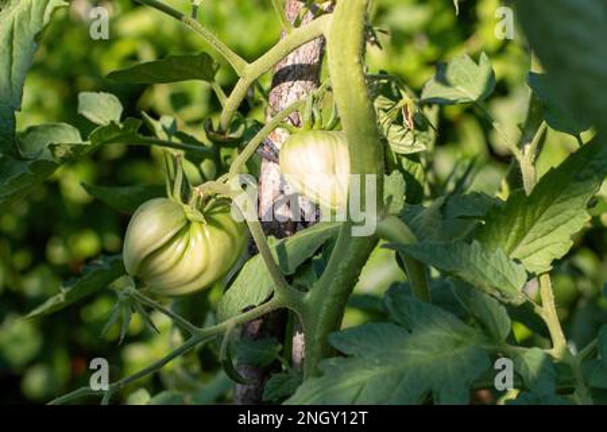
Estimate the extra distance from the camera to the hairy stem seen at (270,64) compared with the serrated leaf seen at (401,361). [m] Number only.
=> 0.112
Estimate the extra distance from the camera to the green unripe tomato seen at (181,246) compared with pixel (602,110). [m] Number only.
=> 0.338
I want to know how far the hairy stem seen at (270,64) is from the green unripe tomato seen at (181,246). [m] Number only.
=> 0.108
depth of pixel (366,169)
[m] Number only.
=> 0.731
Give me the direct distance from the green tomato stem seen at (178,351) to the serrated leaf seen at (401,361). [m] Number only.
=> 0.139
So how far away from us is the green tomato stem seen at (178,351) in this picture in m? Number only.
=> 0.783
